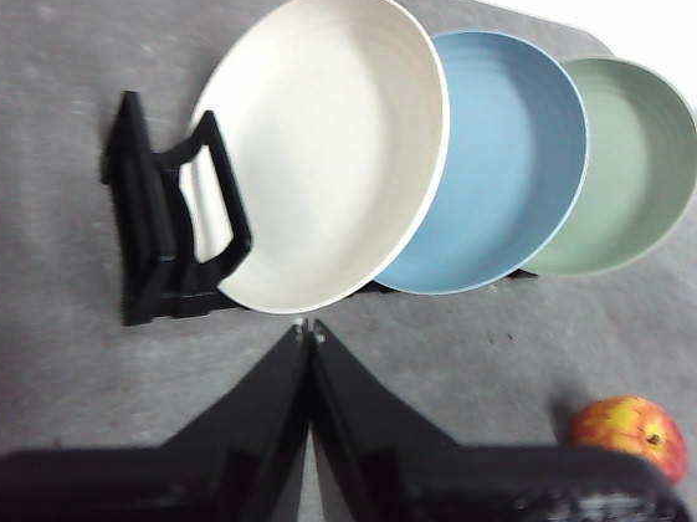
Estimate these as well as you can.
If you counted objects on each side of the photo's vertical midline, which side's count, left or right, would include the pale green plate seen at [631, 201]? Right
If this photo were printed on thin paper, held up to a light and viewed from the back, on which side would the pale green plate seen at [631, 201] be: left or right? Left
